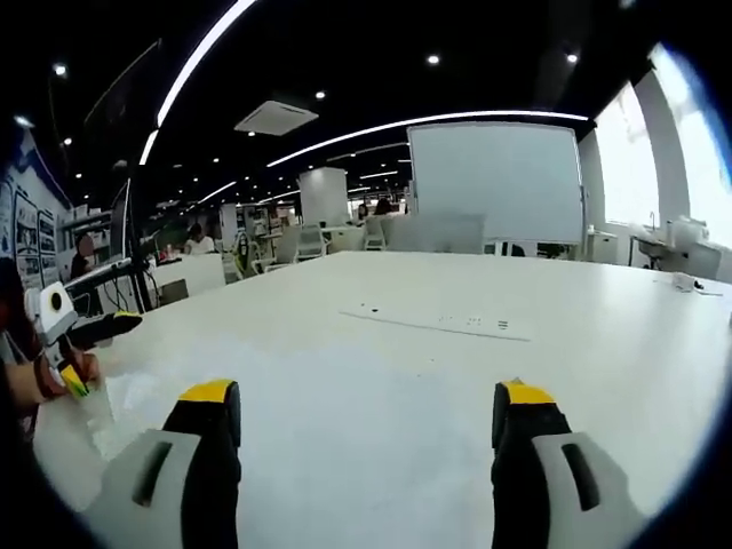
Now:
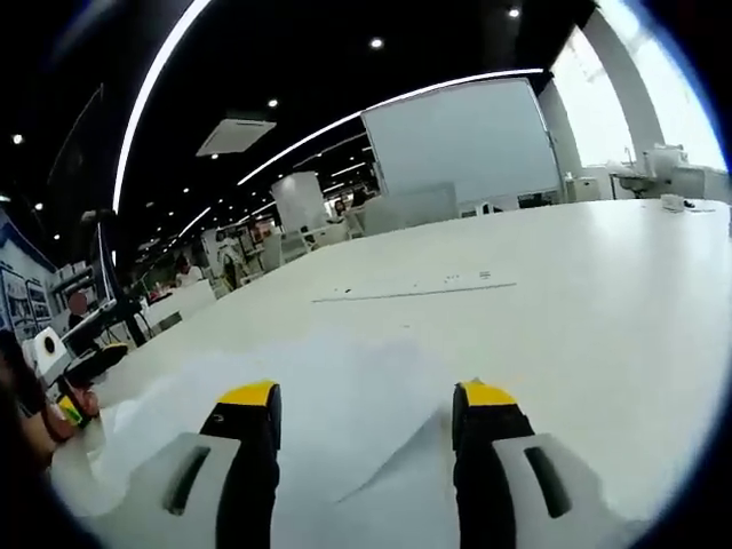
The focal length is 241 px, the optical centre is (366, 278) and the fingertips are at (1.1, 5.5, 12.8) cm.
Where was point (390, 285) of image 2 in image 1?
[414, 313]
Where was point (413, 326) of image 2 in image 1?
[434, 362]
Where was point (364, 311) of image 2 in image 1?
[386, 336]
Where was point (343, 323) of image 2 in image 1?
[367, 343]
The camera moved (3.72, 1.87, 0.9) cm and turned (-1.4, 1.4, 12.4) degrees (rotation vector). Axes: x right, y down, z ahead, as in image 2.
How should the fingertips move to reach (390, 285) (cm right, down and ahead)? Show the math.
Match in image 1: (414, 313)
Lens distortion: small
Corrected for the turn = (414, 313) rotated by (1.4, -1.4, -12.4) degrees = (414, 297)
Shift in x = 414 - 390 = 24 px
Pixels from centre = 414 - 366 = 48 px
Depth = (focal length * move right - pixels from centre * move ahead) / shift = (241 * 3.72 - 48 * 0.9) / 24 = (896.52 - 43.2) / 24 = 853.32 / 24 = 35.6 cm
Right of the camera = (x - centre x) * depth / focal length = (390 - 366) * 35.6 / 241 = 3.5 cm
Down from the camera = (y - centre y) * depth / focal length = (285 - 278) * 35.6 / 241 = 1.0 cm
Offset = (right, down, depth) - fingertips = (3.5, 1.0, 35.6) - (1.1, 5.5, 12.8) = (2.4, -4.5, 22.8) cm
Would the fingertips close on that exact spot? no
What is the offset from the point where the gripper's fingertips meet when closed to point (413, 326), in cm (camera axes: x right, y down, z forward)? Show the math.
Match in image 1: (434, 362)
Lens distortion: too large to triangulate
Depth by eye ~ 22.1 cm
Right of the camera ~ 4.4 cm
Down from the camera ~ 4.6 cm
Offset = (right, down, depth) - fingertips = (4.4, 4.6, 22.1) - (1.1, 5.5, 12.8) = (3.3, -0.9, 9.3) cm
Would the fingertips close on that exact spot? no
